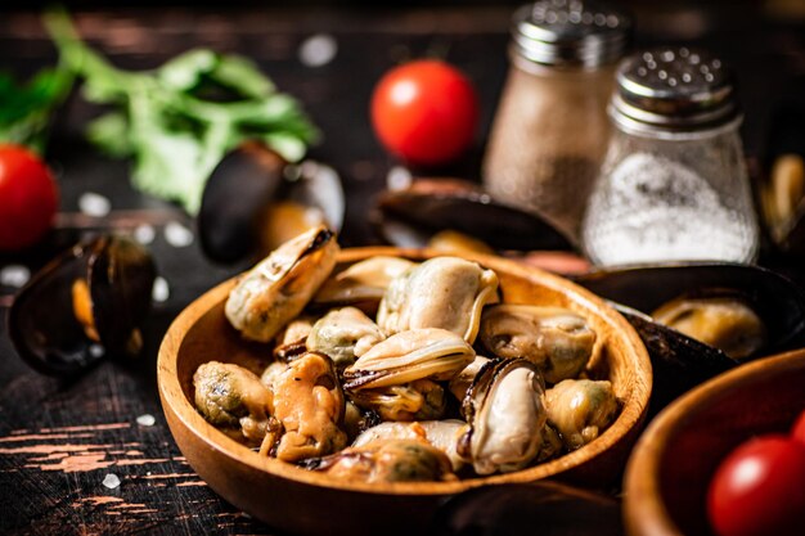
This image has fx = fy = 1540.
Measure the straight-line distance from the metal shaker lid seen at (674,90) to the red cherry tomato seen at (425,112).

14.0 centimetres.

Quick check: how far is the open mussel shell seen at (459,217) from the point at (641,280)?

7.6 centimetres.

Between the mussel meat seen at (387,463) and the salt shaker seen at (673,166), what's the distance?

17.2 centimetres.

How far into the scene is the metal shaker lid seen at (674,90), counting from the camera?

48.5 centimetres.

